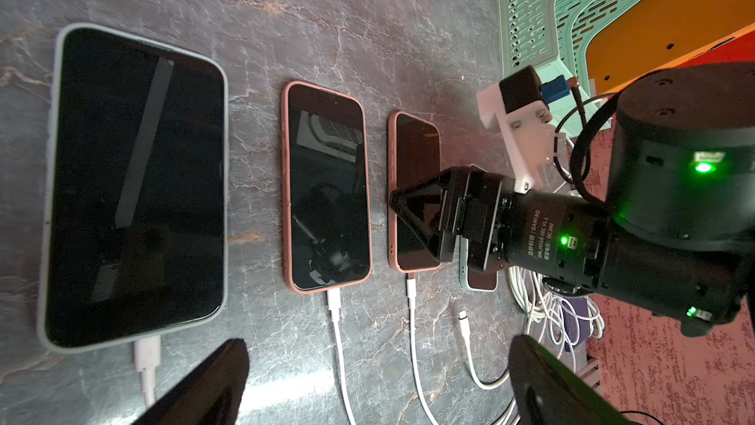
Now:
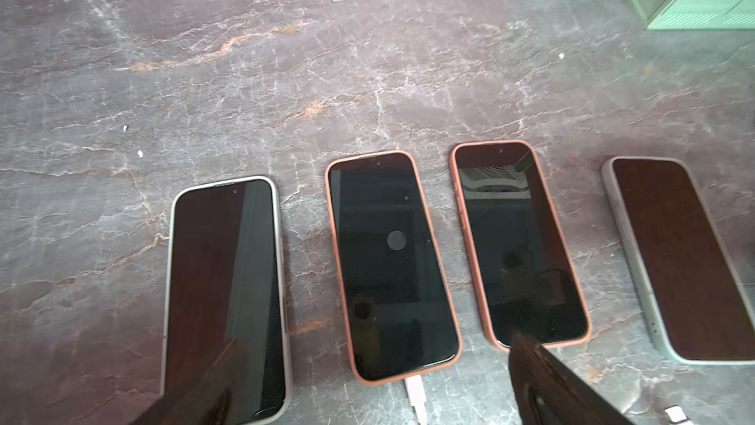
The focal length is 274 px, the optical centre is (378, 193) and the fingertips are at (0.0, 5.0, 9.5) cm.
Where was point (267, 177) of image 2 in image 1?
[216, 64]
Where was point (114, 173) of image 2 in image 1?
out of view
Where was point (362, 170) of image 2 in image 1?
[318, 102]
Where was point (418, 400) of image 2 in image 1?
[335, 306]
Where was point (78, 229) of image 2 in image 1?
out of view
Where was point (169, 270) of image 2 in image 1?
[54, 132]
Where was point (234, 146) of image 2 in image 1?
out of view
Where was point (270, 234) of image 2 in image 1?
[215, 132]
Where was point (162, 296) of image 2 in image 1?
[42, 171]
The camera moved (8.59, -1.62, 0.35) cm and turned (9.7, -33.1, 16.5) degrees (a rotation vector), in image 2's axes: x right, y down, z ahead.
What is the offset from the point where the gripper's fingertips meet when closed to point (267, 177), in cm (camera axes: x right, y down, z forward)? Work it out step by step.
Same point in image 1: (216, 64)
Lens distortion: small
With the camera's turn undone = (216, 64) rotated by (-9.7, 33.1, -16.5) degrees = (374, 153)
Parallax in x = 374 - 267 = 107 px
Pixels from centre = 374 - 378 = -4 px
Depth = (focal length * move right - pixels from centre * move ahead) / parallax = (274 * 8.59 - (-4) * 0.35) / 107 = (2353.66 - (-1.4)) / 107 = 2355.06 / 107 = 22.0 cm
Right of the camera = (x - centre x) * depth / focal length = (267 - 378) * 22.0 / 274 = -8.9 cm
Down from the camera = (y - centre y) * depth / focal length = (177 - 193) * 22.0 / 274 = -1.3 cm
From the fingertips = (right, down, depth) - fingertips = (-8.9, -1.3, 22.0) - (0.0, 5.0, 9.5) = (-8.9, -6.3, 12.5) cm
If I closed now, would that point be between the fingertips? no
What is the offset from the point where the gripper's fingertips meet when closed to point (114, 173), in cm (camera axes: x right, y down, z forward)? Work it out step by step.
Same point in image 1: out of view, so can't triangulate
Depth ≈ 21.9 cm
Right of the camera = (x - centre x) * depth / focal length = (114 - 378) * 21.9 / 274 = -21.1 cm
Down from the camera = (y - centre y) * depth / focal length = (173 - 193) * 21.9 / 274 = -1.6 cm
From the fingertips = (right, down, depth) - fingertips = (-21.1, -1.6, 21.9) - (0.0, 5.0, 9.5) = (-21.1, -6.6, 12.4) cm
If I closed now, would that point be between the fingertips? no
